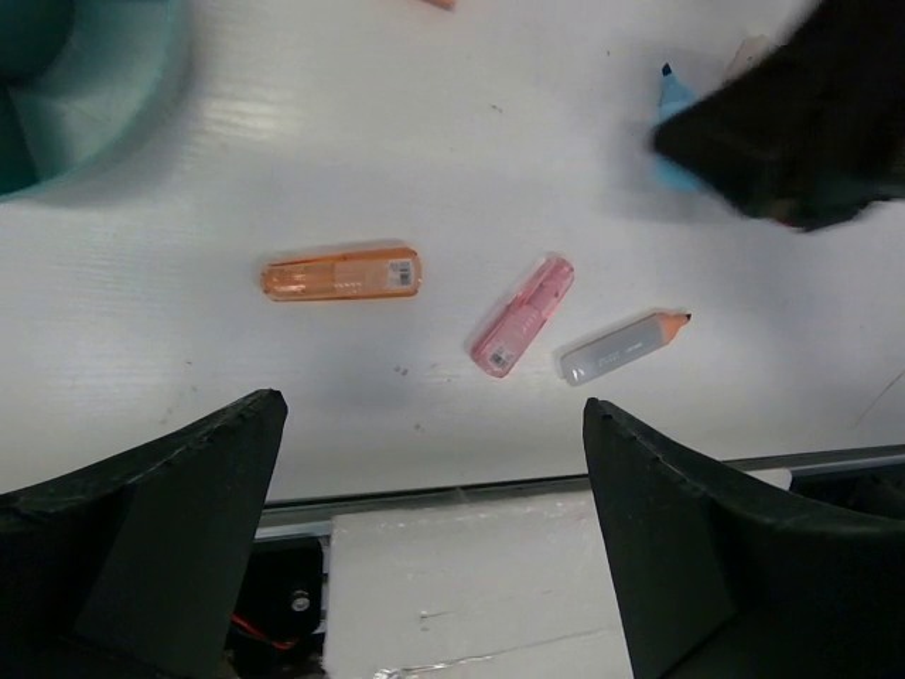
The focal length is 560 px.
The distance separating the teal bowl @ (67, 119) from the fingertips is 20.1 cm.
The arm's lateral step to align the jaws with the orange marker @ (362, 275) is 4.3 cm left.
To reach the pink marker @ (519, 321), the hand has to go right.
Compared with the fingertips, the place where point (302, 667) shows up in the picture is lower.
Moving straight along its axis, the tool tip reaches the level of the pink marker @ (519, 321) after 14.7 cm.
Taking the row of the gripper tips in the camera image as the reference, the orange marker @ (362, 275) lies above it.
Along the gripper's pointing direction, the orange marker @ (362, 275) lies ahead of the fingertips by 13.6 cm.
